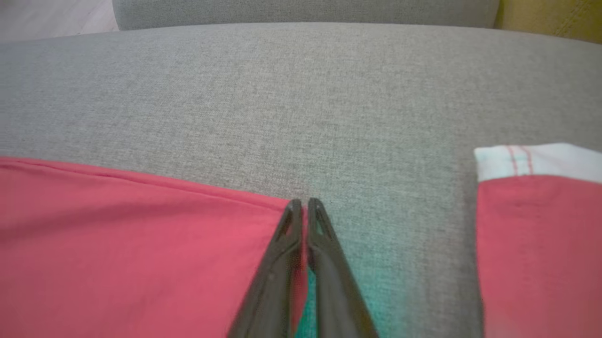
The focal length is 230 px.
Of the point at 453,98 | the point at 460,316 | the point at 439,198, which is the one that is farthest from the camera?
the point at 453,98

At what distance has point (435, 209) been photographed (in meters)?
0.098

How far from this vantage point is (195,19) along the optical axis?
0.300 meters

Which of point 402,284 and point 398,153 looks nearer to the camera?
point 402,284

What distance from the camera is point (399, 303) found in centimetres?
8.4

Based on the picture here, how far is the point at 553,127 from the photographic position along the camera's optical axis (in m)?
0.111

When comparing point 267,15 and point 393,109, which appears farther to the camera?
point 267,15

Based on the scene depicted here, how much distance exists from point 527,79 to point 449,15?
20.1 cm

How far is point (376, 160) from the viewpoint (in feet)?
0.365

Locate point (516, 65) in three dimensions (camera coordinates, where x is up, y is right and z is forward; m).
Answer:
(0.075, 0.131, 0.135)

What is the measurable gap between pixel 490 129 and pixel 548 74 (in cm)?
6.6

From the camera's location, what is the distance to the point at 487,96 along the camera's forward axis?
124 mm

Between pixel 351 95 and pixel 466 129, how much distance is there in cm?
6.2

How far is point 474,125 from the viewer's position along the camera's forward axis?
0.381 feet

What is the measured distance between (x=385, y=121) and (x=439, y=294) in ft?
0.275

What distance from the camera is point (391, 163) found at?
11.0 centimetres

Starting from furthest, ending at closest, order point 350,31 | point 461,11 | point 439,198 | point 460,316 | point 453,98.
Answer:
point 461,11
point 350,31
point 453,98
point 439,198
point 460,316

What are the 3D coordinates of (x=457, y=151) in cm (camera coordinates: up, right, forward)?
(1.8, 7.5, 11.0)

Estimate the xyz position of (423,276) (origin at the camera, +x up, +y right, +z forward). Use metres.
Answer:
(-0.034, 0.046, 0.088)

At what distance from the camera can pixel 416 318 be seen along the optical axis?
0.082 metres

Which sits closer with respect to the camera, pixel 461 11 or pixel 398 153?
pixel 398 153

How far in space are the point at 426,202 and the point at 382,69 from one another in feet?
0.288

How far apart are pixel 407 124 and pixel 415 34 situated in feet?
0.287
